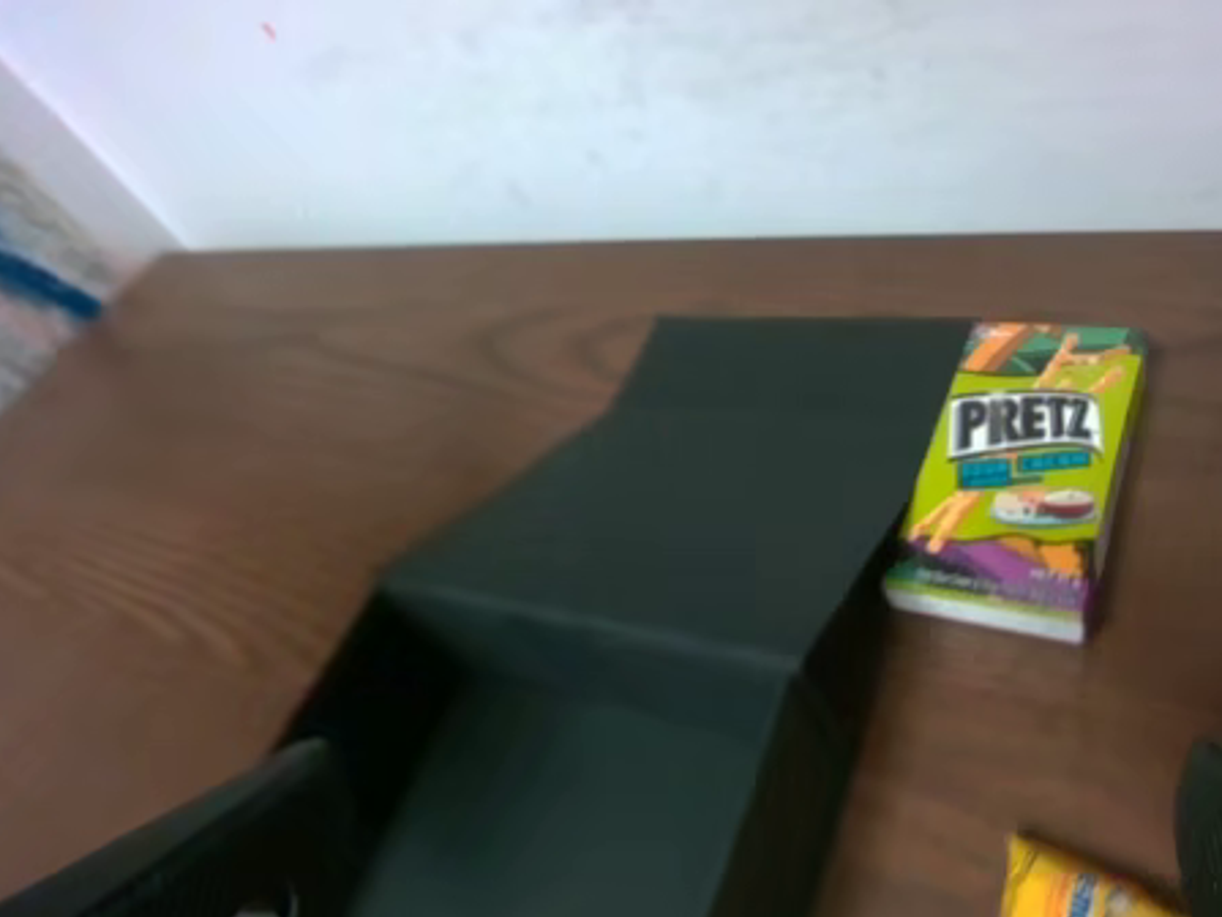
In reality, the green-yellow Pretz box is 77 mm wide.
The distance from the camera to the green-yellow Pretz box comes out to 351 mm.
